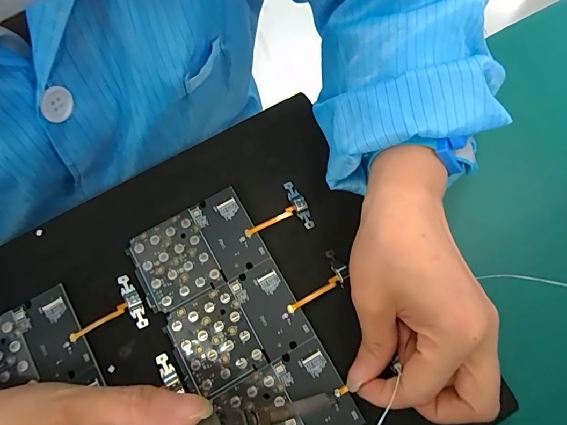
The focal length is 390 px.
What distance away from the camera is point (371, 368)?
220mm

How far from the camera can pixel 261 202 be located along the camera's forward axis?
0.874ft

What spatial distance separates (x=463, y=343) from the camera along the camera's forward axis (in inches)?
7.00

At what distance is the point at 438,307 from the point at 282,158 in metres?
0.14

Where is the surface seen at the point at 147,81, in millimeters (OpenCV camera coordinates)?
(-81, -78, 235)

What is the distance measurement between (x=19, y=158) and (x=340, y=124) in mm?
185

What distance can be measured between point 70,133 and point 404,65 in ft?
0.66

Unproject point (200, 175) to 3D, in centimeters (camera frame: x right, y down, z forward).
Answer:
(-5.7, -2.6, 27.1)

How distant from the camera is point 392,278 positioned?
198mm

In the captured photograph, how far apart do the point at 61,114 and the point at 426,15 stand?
21.9 centimetres

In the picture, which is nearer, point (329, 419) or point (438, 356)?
point (438, 356)

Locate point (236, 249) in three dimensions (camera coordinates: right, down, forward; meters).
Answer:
(-0.030, 0.024, 0.256)

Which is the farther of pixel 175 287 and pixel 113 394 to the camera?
pixel 175 287

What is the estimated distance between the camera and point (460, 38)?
0.772 feet

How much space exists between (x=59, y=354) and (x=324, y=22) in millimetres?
285

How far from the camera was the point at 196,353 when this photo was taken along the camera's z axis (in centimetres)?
23.8

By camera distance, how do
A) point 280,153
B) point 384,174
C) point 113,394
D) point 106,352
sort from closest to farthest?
1. point 113,394
2. point 384,174
3. point 106,352
4. point 280,153

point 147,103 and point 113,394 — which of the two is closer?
point 113,394

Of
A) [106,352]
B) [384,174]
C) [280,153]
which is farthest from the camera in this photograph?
[280,153]

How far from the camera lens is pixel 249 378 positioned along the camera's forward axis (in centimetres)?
23.4

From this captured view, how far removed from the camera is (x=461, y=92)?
20.1 centimetres

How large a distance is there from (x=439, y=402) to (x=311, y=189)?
147 millimetres

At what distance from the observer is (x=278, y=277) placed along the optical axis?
25.1cm
